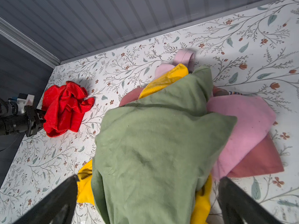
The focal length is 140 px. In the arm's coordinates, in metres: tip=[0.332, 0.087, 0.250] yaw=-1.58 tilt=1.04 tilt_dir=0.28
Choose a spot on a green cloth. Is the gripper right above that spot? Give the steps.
Green cloth: pixel (150, 144)
Spot straight below the gripper: (183, 185)
Offset right in the picture ~ -0.040 m
Offset up in the picture ~ 0.051 m
Picture right, in the arm's axes = (cos(yaw), sin(yaw)) = (cos(-1.58), sin(-1.58)) = (-0.009, -1.000)
Picture up, in the arm's axes = (-sin(yaw), cos(yaw)) = (1.000, -0.009)
Move = offset right * picture right + offset up * picture up = -0.040 * (-0.009, -1.000) + 0.051 * (1.000, -0.009) = (0.051, 0.040) m
Target = tip + move = (0.332, 0.087) + (0.051, 0.040) = (0.383, 0.127) m
Distance to move = sqrt(0.051**2 + 0.040**2) = 0.065 m
Lined up (within 0.02 m)? 0.065 >= 0.02, so no
